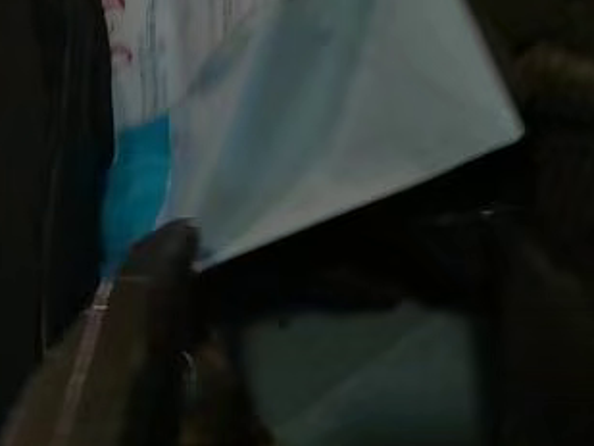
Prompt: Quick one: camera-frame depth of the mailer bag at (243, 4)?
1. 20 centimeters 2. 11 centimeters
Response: 2

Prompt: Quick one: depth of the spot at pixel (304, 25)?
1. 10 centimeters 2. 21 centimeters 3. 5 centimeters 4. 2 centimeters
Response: 1

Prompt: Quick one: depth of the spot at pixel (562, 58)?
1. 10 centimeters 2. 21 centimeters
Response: 1

